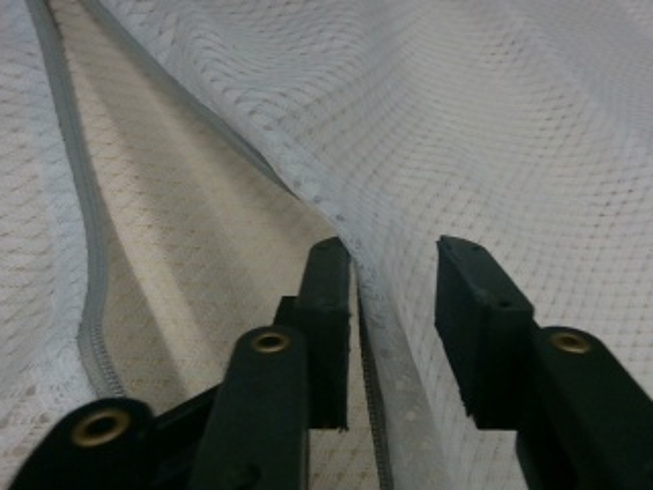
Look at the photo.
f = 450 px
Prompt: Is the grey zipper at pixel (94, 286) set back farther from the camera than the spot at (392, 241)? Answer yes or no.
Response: no

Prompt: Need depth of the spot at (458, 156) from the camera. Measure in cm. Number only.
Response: 19.4

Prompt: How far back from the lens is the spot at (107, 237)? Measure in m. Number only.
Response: 0.128

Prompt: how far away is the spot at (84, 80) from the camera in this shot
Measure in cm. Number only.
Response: 17.0

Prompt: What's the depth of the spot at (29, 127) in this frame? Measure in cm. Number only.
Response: 15.2

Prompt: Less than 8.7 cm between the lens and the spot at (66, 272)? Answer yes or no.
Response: no

